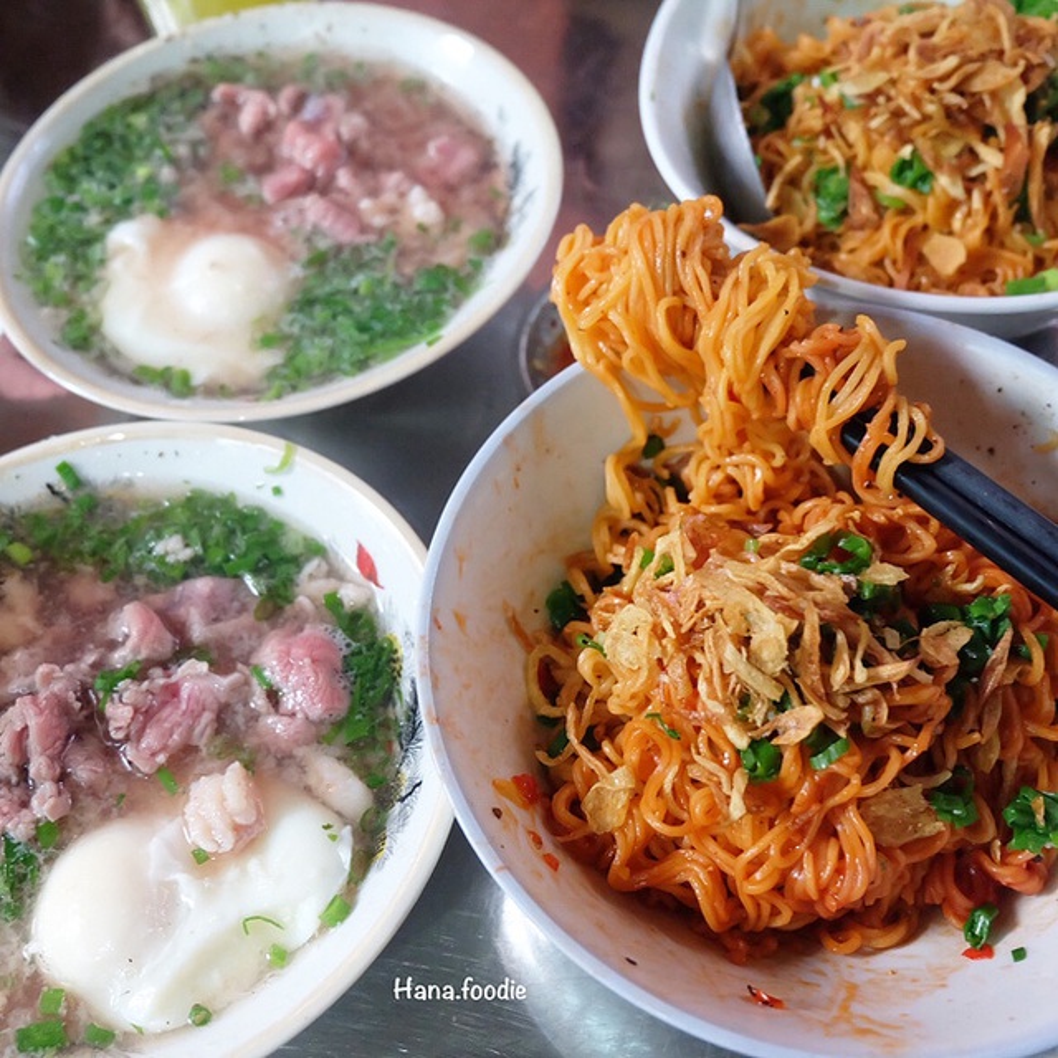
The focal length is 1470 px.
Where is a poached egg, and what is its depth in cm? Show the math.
Pixel: (184, 910)
Edges: (38, 962), (349, 847)
Apparent span = sqrt((349 - 38)^2 + (962 - 847)^2) = 332 px
Physical span: about 8.5 cm
Distance = focal length * physical span / apparent span = 1470 * 8.5 / 332 = 37.6 cm
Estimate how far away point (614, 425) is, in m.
0.405
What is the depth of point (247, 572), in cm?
43.8
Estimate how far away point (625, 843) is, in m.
0.353
